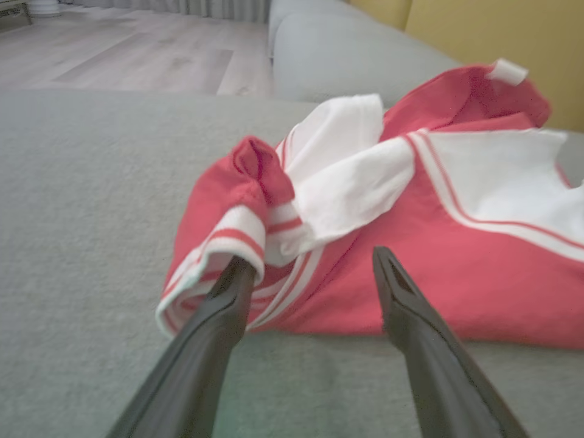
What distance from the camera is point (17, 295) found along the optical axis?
0.452 ft

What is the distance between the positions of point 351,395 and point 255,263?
75 millimetres

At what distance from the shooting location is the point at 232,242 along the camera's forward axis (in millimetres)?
87

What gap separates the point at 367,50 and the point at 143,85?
3.679 ft

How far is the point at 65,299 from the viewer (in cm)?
13.8

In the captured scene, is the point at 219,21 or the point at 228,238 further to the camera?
the point at 219,21

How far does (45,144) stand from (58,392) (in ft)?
0.662

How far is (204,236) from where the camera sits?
0.356 feet

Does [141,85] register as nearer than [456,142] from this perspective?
No

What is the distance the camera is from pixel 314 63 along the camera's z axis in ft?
2.129

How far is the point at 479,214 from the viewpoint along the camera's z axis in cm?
19.3

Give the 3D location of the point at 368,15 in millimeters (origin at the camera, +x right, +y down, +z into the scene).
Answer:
(429, -1137, 1651)

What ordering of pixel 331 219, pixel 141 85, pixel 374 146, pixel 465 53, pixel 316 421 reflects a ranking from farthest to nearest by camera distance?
pixel 141 85 > pixel 465 53 > pixel 374 146 > pixel 331 219 > pixel 316 421

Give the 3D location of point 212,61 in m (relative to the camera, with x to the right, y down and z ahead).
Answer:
(-0.469, -0.935, 1.824)

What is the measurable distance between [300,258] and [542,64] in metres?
0.861

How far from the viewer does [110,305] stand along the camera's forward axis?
0.454ft

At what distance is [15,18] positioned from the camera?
7.517 feet

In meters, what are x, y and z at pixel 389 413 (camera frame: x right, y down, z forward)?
(0.040, 0.080, 0.114)

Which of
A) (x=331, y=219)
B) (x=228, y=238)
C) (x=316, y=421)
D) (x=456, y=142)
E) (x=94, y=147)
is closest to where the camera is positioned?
(x=228, y=238)

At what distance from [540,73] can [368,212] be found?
0.806 meters

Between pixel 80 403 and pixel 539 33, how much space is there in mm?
1004

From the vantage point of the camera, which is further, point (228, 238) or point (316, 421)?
point (316, 421)

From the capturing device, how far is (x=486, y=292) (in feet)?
0.467
